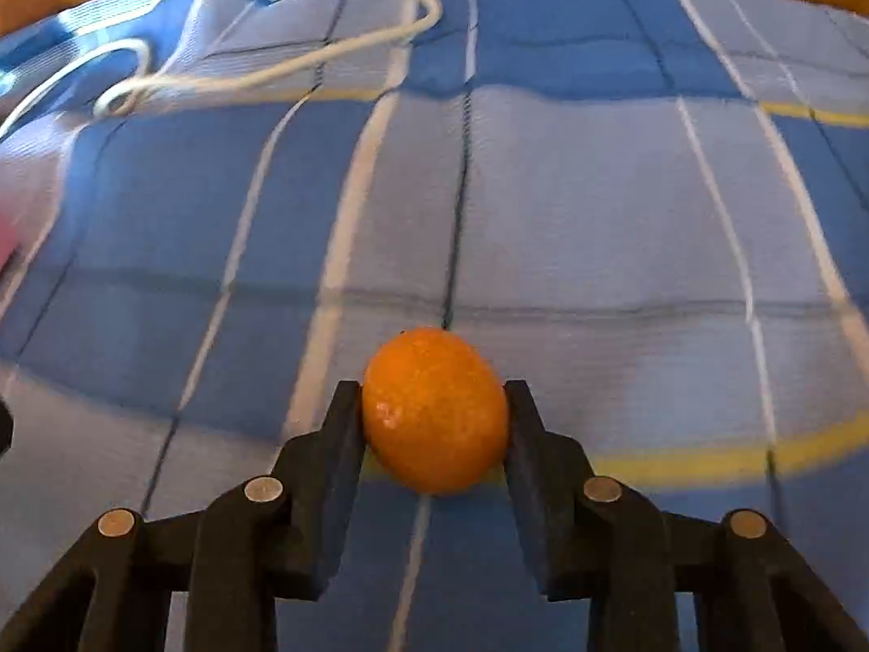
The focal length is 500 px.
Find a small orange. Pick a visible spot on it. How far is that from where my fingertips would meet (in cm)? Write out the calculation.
Where the fingertips would meet: pixel (433, 398), depth ≈ 12.9 cm
Small orange: pixel (434, 406), depth ≈ 9.9 cm
Forward = object depth − fingertip depth = 9.9 − 12.9 = -3.0 cm
Right of the fingertips ≈ 0.0 cm
Down from the fingertips ≈ -0.7 cm
Distance = √(forward² + right² + down²) = √((-3.0)² + 0.0² + (-0.7)²) = 3.1 cm
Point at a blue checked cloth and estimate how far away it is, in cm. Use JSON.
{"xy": [772, 253], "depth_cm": 13.9}
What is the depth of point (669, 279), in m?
0.140
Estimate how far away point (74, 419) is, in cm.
13.3
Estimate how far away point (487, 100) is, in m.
0.198
